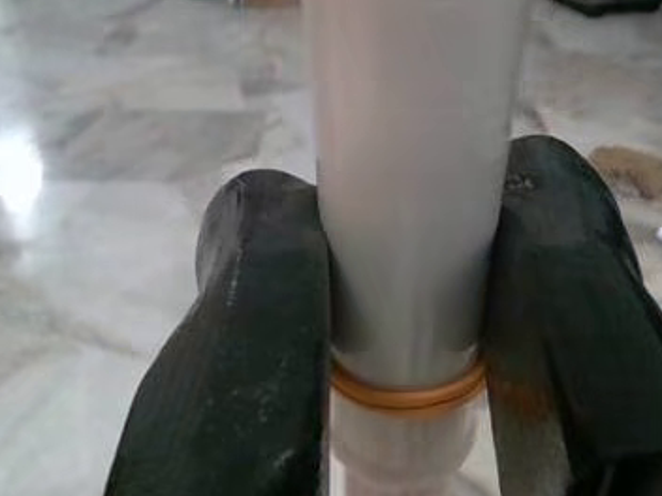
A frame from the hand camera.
measured depth of the broom handle @ (414, 98)	6.9 cm.
camera range to the point at (414, 215)	7.7 cm.
the point at (446, 466)/the point at (358, 395) closer to camera	The point at (358, 395).
range the point at (446, 466) to the point at (457, 109)	6.6 cm.
the point at (457, 109) distance from viewpoint	7.0 cm.
measured distance the point at (390, 387) to the broom handle @ (414, 98)	3.8 cm.
